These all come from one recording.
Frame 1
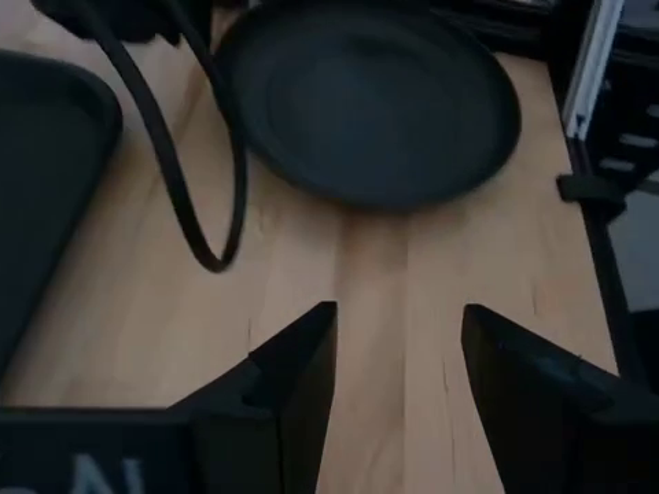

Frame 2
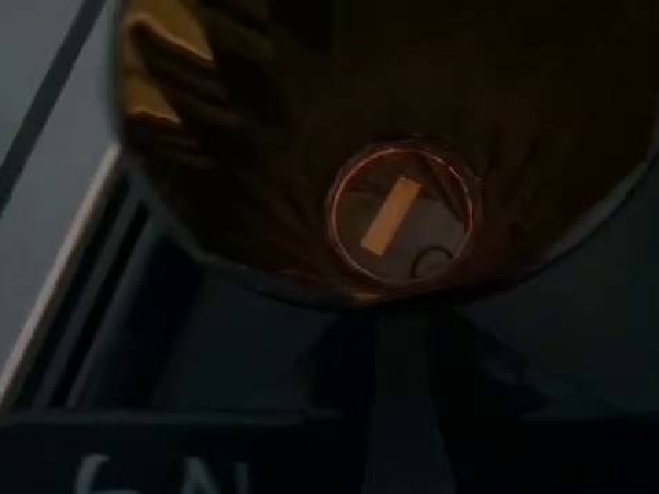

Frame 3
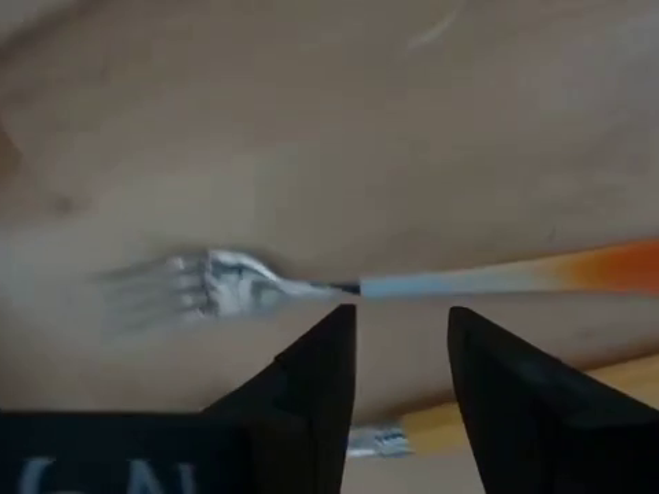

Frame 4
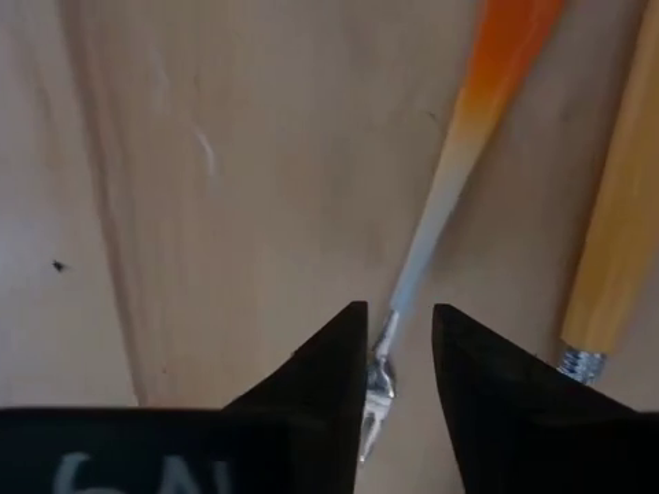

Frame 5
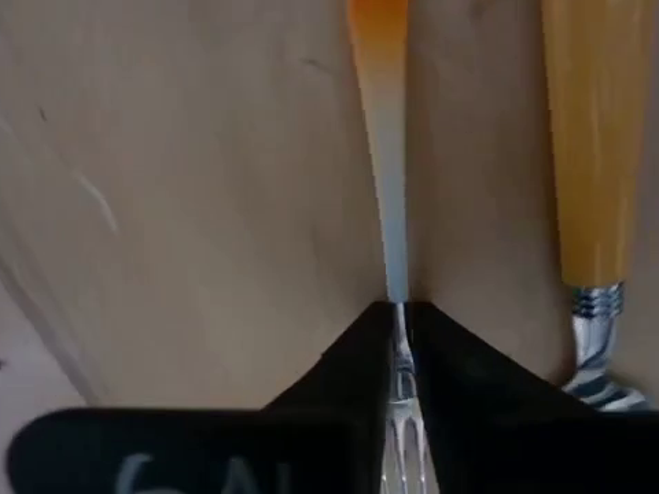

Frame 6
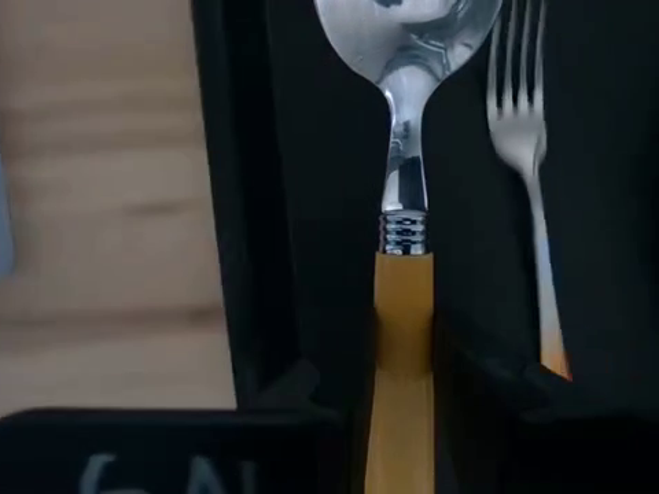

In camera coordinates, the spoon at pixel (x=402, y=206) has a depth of 103 mm.
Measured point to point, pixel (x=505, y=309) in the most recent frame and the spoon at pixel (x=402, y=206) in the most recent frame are 93 mm apart.
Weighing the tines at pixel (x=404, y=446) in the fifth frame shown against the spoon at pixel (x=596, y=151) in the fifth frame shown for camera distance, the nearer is the spoon.
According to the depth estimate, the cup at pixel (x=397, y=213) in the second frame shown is 156 mm from the camera.
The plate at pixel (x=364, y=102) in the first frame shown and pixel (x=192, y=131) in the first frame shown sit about 142 mm from each other.
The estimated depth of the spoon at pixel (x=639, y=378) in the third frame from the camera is 122 mm.
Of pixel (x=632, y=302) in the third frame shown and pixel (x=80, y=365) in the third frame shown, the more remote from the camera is pixel (x=80, y=365) in the third frame shown.
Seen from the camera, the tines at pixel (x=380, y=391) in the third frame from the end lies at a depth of 146 mm.
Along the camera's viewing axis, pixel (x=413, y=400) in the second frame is 150 mm out.
